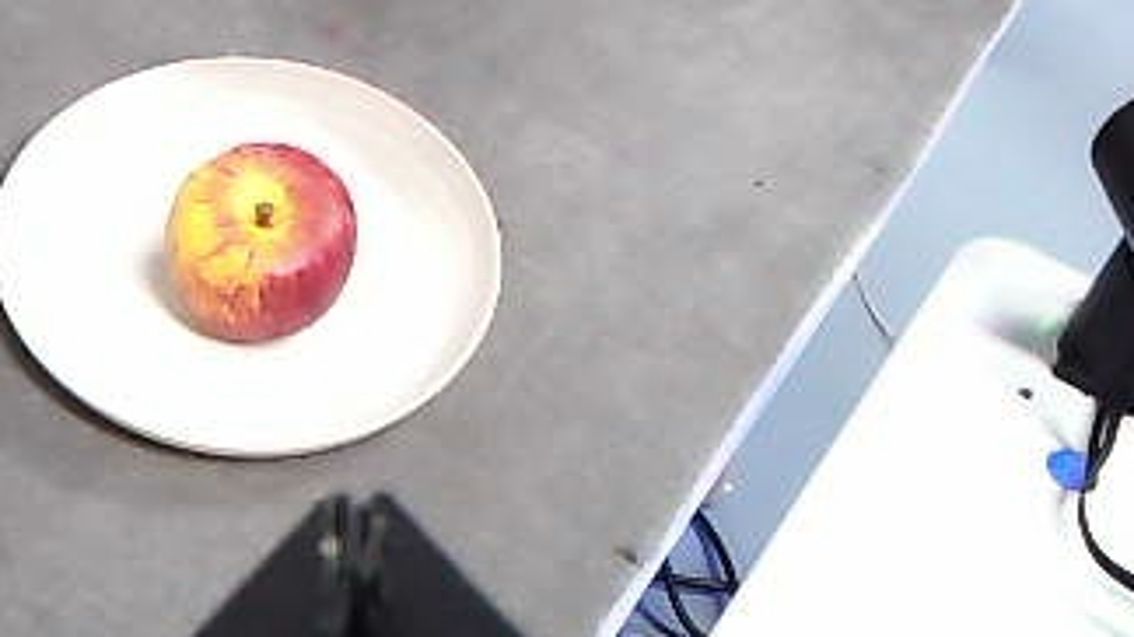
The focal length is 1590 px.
How wide do my fingers need to spread to hold the apple seen at (260, 243) in centimetres?
Answer: 7.2
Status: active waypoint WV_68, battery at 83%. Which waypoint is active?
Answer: The active waypoint is WV_68.
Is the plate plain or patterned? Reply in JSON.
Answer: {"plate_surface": "plain"}
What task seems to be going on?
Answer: The gripper seems to be handling a piece of fruit, either picking it up or having just set it down.
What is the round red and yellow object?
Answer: It is an apple.
